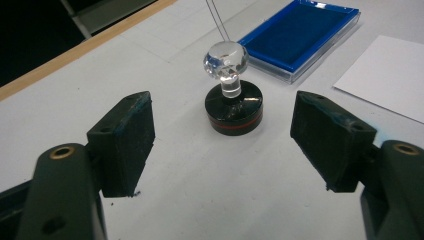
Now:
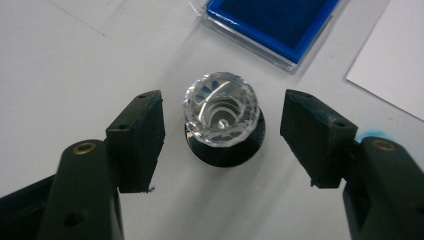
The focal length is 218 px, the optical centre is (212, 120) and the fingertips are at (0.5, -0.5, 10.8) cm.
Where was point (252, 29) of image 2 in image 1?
[264, 55]
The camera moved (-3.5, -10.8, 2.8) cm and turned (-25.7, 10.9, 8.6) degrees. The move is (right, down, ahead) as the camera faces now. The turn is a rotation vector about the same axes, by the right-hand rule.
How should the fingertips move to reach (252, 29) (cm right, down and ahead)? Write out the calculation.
Same point in image 1: (264, 55)
Lens distortion: small
With the camera's turn undone = (264, 55) rotated by (25.7, -10.9, -8.6) degrees = (208, -81)
Parallax in y = -81 − 29 = -110 px
Pixels from centre = -81 − 120 = -201 px
Depth = (focal length × move down − pixels from centre × move ahead) ÷ parallax = (218 × (-10.8) − (-201) × 2.8) ÷ (-110) = (-2354.4 − (-562.8)) ÷ (-110) = -1791.6 ÷ (-110) = 16.3 cm
Right of the camera = (x − centre x) × depth ÷ focal length = (252 − 212) × 16.3 ÷ 218 = 3.0 cm
Down from the camera = (y − centre y) × depth ÷ focal length = (29 − 120) × 16.3 ÷ 218 = -6.8 cm
Offset = (right, down, depth) − fingertips = (3.0, -6.8, 16.3) − (0.5, -0.5, 10.8) = (2.5, -6.3, 5.5) cm
Between the fingers? no
